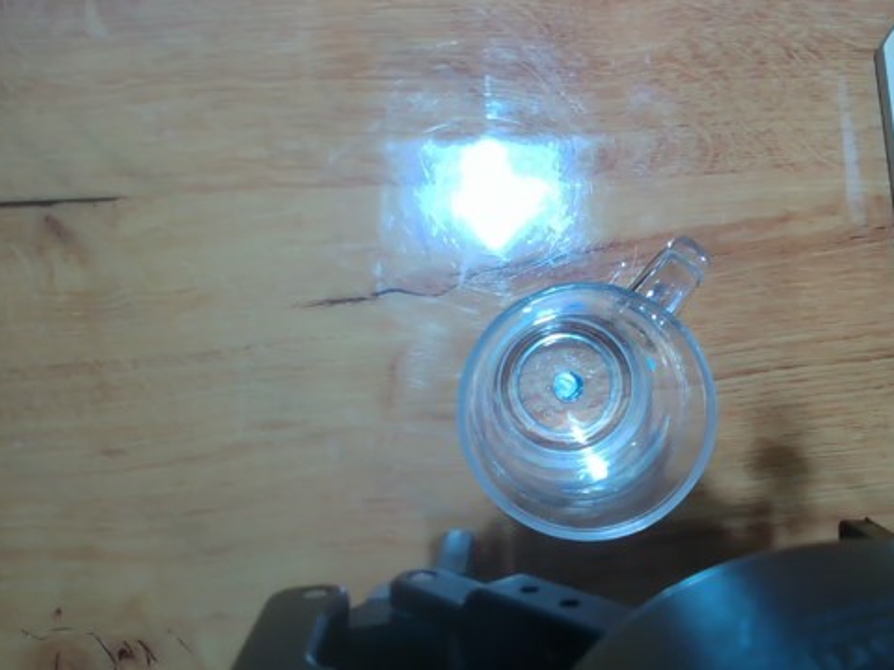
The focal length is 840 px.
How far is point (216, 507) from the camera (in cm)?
42.7
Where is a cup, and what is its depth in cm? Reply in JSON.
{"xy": [589, 412], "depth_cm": 42.2}
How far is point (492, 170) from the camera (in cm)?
42.2
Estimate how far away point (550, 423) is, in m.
0.422
